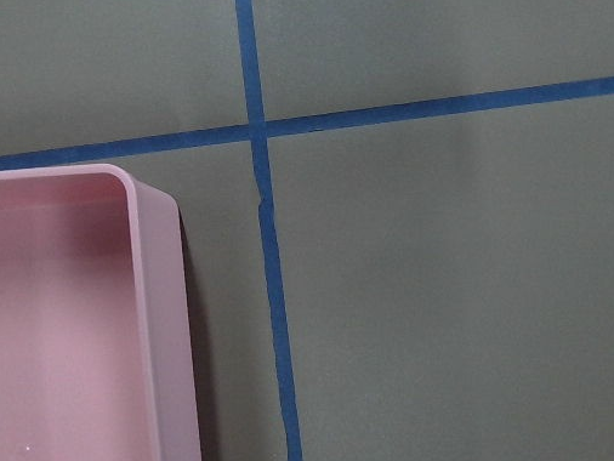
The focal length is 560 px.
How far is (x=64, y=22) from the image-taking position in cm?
34.9

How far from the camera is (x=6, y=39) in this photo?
13.82 inches

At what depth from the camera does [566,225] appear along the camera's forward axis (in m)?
0.343

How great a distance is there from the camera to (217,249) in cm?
35.1

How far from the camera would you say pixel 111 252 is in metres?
0.351

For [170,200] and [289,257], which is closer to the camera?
[170,200]

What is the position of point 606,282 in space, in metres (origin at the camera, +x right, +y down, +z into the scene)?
(0.180, 0.031, 0.344)

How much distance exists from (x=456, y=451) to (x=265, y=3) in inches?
11.86

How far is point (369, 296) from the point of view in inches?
13.74

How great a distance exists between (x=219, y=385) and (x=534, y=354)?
195 millimetres

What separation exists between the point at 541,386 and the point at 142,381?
0.807 feet

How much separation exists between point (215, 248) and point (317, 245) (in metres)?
0.064

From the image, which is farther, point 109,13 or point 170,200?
point 109,13

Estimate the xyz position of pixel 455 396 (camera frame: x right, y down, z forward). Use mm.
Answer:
(91, 101, 349)

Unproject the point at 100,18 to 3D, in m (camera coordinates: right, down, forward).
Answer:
(-0.131, -0.134, 0.348)

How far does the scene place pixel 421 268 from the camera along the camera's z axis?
0.347 m

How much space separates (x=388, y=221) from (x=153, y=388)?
0.171 meters

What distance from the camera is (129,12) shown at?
13.67 inches

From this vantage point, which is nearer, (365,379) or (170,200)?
(170,200)

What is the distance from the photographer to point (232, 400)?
0.354 metres

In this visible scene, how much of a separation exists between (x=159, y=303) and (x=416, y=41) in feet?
0.709
